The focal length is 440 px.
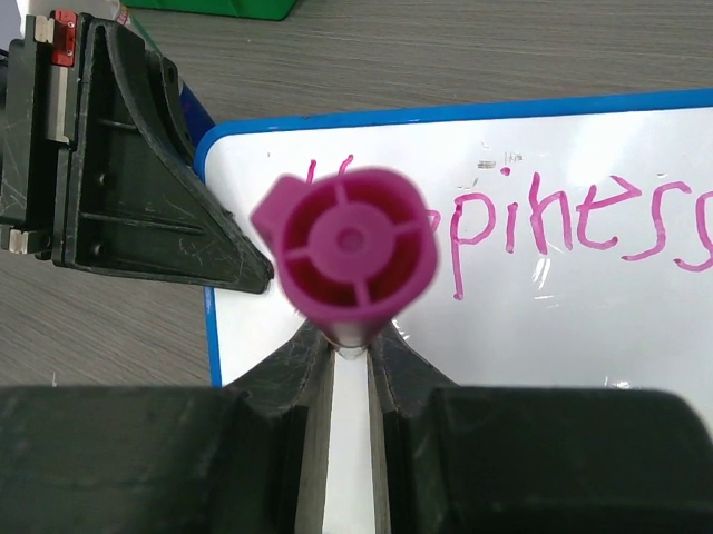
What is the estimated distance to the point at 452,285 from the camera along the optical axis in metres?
0.176

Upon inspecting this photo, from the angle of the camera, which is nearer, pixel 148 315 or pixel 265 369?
pixel 265 369

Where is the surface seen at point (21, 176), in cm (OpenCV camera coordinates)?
(-12.9, -3.5, 16.5)

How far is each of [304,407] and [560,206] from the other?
13.0 cm

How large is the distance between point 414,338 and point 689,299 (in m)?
0.099

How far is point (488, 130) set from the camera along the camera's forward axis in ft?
0.531

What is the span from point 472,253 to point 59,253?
6.58 inches

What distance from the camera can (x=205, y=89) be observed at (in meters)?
0.438

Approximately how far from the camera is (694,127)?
142 millimetres

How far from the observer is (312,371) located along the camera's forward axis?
0.091 meters

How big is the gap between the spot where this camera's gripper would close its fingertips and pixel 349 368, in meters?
0.055

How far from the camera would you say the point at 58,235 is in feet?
0.577

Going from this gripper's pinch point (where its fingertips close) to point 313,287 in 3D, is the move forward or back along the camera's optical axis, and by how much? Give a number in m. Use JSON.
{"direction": "back", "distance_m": 0.091}

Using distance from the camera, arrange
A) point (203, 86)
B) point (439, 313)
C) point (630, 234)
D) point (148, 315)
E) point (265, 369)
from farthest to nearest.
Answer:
point (203, 86) > point (148, 315) > point (439, 313) > point (630, 234) > point (265, 369)

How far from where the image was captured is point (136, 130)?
17.9cm

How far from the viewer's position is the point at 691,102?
5.54 inches

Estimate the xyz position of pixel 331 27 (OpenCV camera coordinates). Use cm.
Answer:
(-2.6, -23.6, 42.6)

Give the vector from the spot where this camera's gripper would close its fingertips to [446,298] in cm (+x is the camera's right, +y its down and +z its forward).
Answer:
(3.8, -0.5, 2.8)

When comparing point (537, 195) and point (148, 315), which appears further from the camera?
point (148, 315)

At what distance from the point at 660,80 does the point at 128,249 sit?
359 millimetres

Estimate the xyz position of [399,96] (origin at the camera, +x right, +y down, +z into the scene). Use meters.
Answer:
(0.035, -0.143, 0.366)

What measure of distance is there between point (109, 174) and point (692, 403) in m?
0.242

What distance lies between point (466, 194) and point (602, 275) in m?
0.057

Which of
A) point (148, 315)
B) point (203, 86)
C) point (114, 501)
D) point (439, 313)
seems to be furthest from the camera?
point (203, 86)

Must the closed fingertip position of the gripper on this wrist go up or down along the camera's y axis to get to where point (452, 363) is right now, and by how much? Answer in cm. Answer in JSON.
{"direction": "down", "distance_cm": 2.2}

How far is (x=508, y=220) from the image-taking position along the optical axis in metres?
0.165

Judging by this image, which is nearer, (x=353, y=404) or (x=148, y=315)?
(x=353, y=404)
